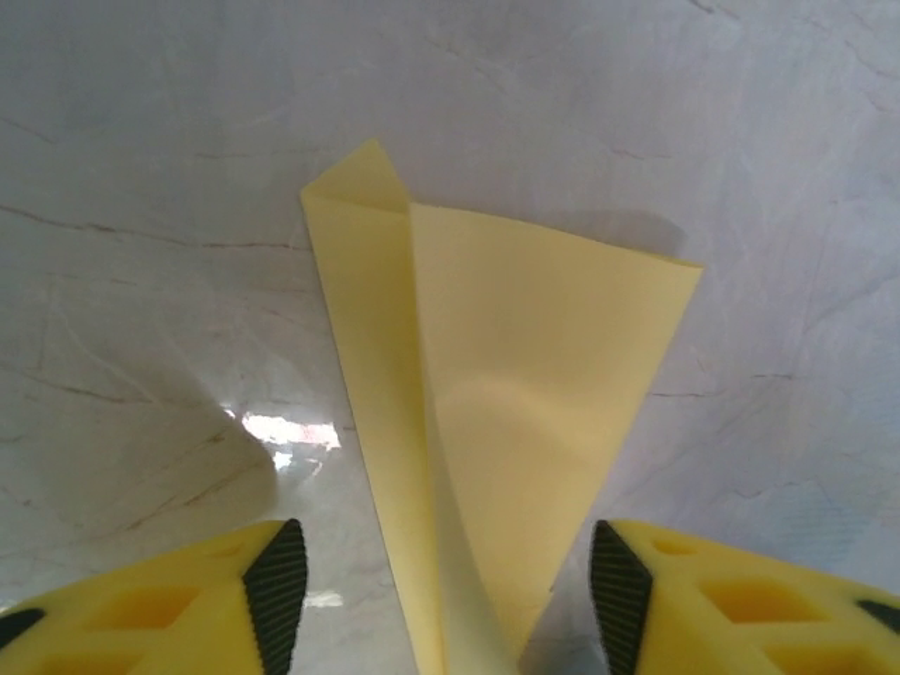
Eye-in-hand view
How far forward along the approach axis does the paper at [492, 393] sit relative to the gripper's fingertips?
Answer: The paper at [492, 393] is 27 mm ahead.
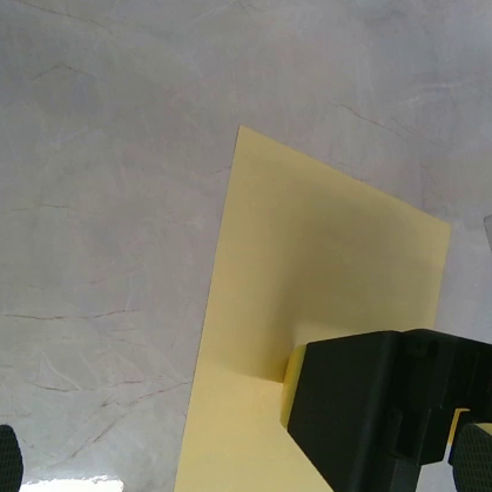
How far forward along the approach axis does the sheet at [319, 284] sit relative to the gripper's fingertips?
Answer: The sheet at [319, 284] is 134 mm ahead.
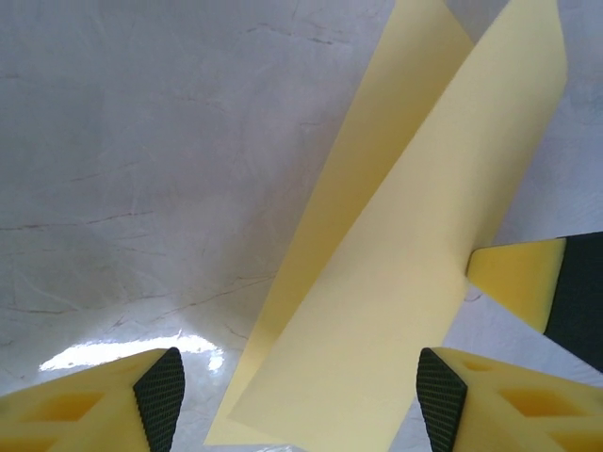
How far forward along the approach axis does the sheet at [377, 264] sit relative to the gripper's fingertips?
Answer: The sheet at [377, 264] is 60 mm ahead.
